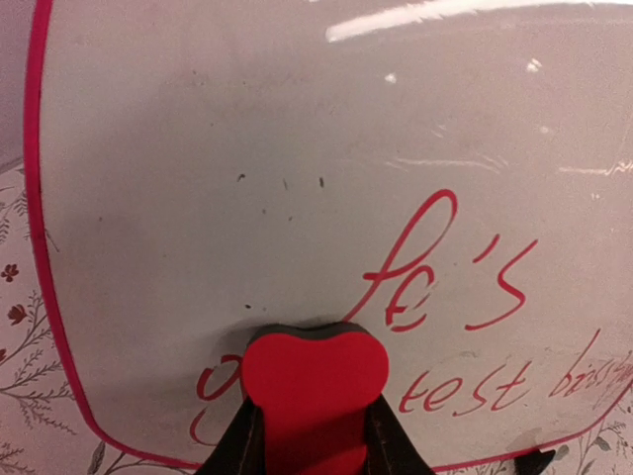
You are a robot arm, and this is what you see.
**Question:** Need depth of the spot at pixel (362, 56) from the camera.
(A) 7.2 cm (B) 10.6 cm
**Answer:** A

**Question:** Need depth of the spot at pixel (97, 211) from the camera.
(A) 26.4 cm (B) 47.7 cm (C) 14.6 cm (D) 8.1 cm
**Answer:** D

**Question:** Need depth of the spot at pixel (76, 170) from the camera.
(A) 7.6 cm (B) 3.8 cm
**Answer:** A

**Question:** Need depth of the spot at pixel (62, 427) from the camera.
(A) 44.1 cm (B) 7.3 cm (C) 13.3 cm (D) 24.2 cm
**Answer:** C

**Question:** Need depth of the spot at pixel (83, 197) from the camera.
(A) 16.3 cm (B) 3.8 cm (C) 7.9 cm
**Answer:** C

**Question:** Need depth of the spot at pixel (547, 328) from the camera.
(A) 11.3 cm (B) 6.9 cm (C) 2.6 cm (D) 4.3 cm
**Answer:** A

